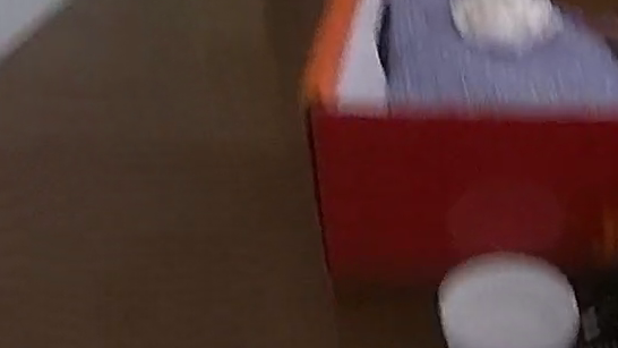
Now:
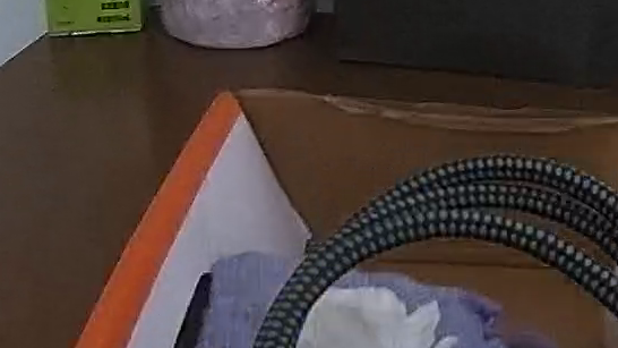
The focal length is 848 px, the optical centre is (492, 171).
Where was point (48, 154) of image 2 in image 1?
out of view
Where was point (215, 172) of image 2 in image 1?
out of view
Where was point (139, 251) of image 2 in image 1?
out of view
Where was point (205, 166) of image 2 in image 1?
out of view
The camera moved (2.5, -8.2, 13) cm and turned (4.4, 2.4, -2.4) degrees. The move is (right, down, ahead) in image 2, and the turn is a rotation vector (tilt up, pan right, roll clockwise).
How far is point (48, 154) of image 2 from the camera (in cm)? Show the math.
Match in image 1: out of view, so can't triangulate
Estimated depth ≈ 40.1 cm
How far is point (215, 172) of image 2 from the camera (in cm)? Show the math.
Match in image 1: out of view, so can't triangulate
Estimated depth ≈ 26.8 cm
